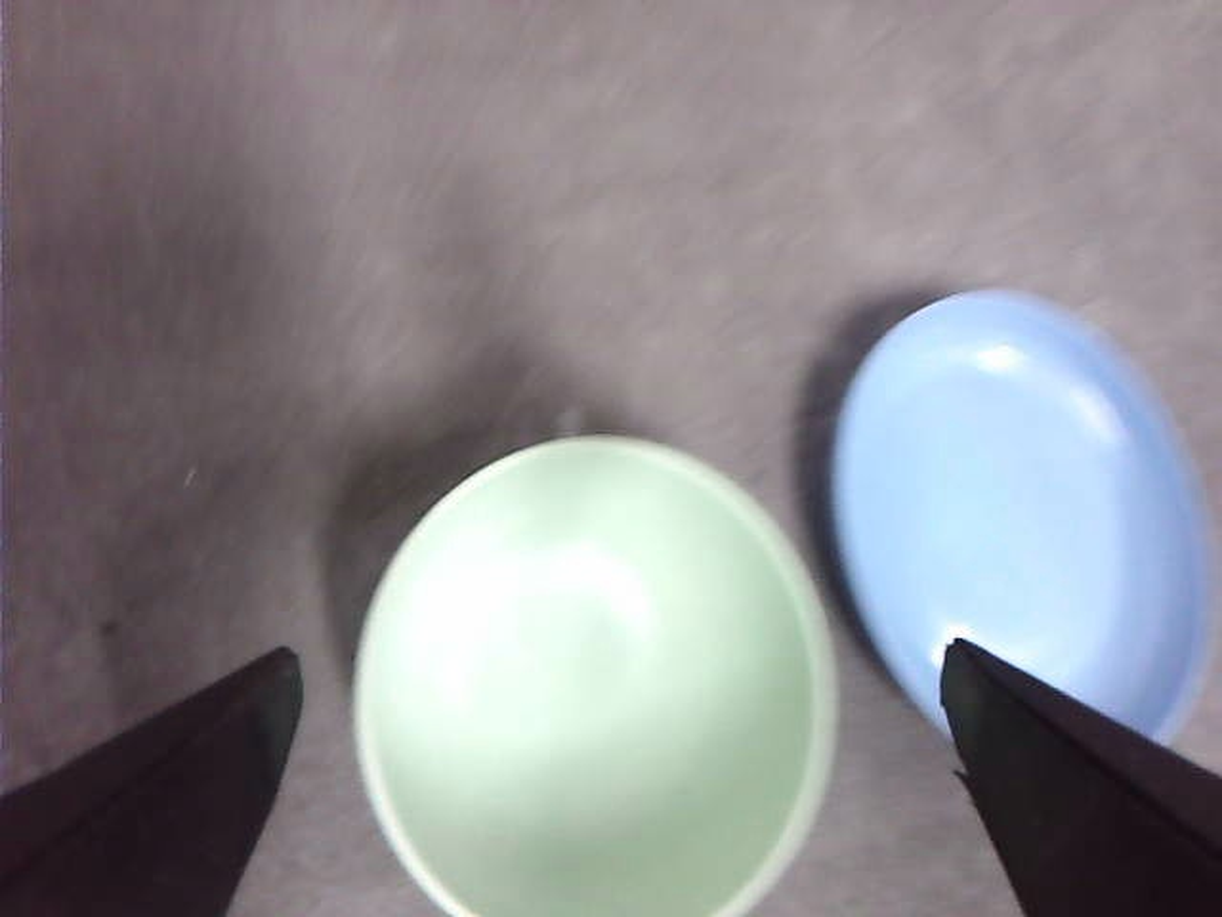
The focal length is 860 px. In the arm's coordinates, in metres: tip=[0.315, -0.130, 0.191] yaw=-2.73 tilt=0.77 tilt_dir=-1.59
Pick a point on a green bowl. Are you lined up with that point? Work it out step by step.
Green bowl: pixel (596, 673)
Going straight down, the gripper lands at: (437, 716)
Gap right in the picture ≈ 0.056 m
Gap up in the picture ≈ 0.015 m
Picture right, in the arm's axes = (cos(yaw), sin(yaw)) = (cos(-2.73), sin(-2.73)) = (-0.916, -0.400)
Picture up, in the arm's axes = (-sin(yaw), cos(yaw)) = (0.400, -0.916)
Move = gap right * picture right + gap up * picture up = 0.056 * (-0.916, -0.400) + 0.015 * (0.400, -0.916) = (-0.045, -0.036) m
New position = tip + move = (0.315, -0.130) + (-0.045, -0.036) = (0.270, -0.166) m
Length of the move = sqrt((-0.045)^2 + (-0.036)^2) = 0.058 m
Lined up (within 0.02 m)? 0.058 >= 0.02, so no
